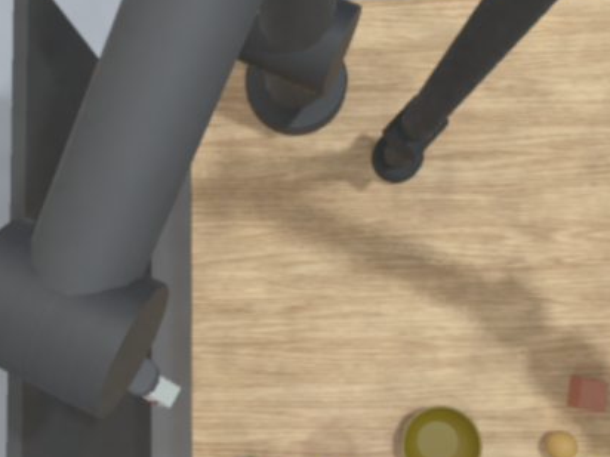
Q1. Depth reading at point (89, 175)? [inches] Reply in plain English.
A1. It's 17.2 inches away.

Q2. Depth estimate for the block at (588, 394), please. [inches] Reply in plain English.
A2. That's 36.1 inches.

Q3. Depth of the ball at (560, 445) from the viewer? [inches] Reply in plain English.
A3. It's roughly 35.8 inches from the lens.

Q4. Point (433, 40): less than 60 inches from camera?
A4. yes

